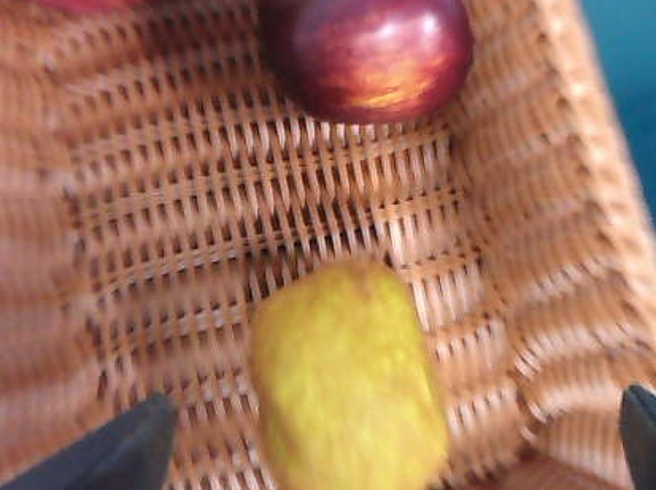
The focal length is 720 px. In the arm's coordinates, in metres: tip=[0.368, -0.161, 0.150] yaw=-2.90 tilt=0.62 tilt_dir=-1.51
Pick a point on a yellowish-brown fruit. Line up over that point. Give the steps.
Yellowish-brown fruit: at (348, 394)
Where the gripper would land: (371, 415)
Gap right in the picture ~ -0.006 m
Gap up in the picture ~ 0.006 m
Picture right, in the arm's axes = (cos(yaw), sin(yaw)) = (cos(-2.90), sin(-2.90)) = (-0.971, -0.239)
Picture up, in the arm's axes = (-sin(yaw), cos(yaw)) = (0.239, -0.971)
Move = gap right * picture right + gap up * picture up = -0.006 * (-0.971, -0.239) + 0.006 * (0.239, -0.971) = (0.007, -0.004) m
New position = tip + move = (0.368, -0.161) + (0.007, -0.004) = (0.375, -0.165) m
Length of the move = sqrt(0.007**2 + (-0.004)**2) = 0.008 m
Already lined up (within 0.02 m)? 0.008 < 0.02, so yes
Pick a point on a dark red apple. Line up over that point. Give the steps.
Dark red apple: at (369, 19)
Where the gripper would land: (371, 415)
Gap right in the picture ~ -0.001 m
Gap up in the picture ~ 0.107 m
Picture right, in the arm's axes = (cos(yaw), sin(yaw)) = (cos(-2.90), sin(-2.90)) = (-0.971, -0.239)
Picture up, in the arm's axes = (-sin(yaw), cos(yaw)) = (0.239, -0.971)
Move = gap right * picture right + gap up * picture up = -0.001 * (-0.971, -0.239) + 0.107 * (0.239, -0.971) = (0.027, -0.104) m
New position = tip + move = (0.368, -0.161) + (0.027, -0.104) = (0.395, -0.265) m
Length of the move = sqrt(0.027**2 + (-0.104)**2) = 0.107 m
Already lined up (within 0.02 m)? 0.107 >= 0.02, so no
